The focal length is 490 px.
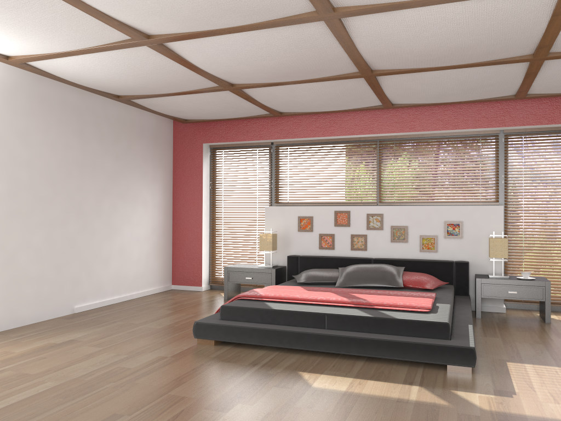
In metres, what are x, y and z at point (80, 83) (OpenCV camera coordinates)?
(-1.97, -1.25, 4.77)

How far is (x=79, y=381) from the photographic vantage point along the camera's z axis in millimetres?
3127

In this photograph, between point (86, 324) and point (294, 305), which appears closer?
point (294, 305)

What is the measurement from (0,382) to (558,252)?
5.54 metres

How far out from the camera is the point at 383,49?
3.71 metres

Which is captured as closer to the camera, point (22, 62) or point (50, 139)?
point (22, 62)

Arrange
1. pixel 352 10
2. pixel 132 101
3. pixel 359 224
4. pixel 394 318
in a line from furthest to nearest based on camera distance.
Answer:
pixel 359 224, pixel 132 101, pixel 394 318, pixel 352 10

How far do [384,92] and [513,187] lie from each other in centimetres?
204

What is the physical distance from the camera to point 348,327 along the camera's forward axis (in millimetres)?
3737

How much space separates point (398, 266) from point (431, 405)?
300 cm

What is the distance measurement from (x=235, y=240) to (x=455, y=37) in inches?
171

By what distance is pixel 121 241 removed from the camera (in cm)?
603

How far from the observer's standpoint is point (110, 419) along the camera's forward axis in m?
2.55

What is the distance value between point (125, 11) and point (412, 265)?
13.3 feet

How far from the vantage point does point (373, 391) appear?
2965mm

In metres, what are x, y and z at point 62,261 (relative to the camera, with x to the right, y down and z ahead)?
(-2.31, 0.54, 5.14)

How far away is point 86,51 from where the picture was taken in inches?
151

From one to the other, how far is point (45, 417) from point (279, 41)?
282cm

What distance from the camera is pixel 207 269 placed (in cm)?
707

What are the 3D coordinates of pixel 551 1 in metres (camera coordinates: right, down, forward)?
(1.64, -1.27, 2.95)

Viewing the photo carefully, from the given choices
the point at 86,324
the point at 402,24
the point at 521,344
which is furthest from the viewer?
the point at 86,324

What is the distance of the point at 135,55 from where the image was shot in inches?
155

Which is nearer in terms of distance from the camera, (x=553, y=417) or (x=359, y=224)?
(x=553, y=417)
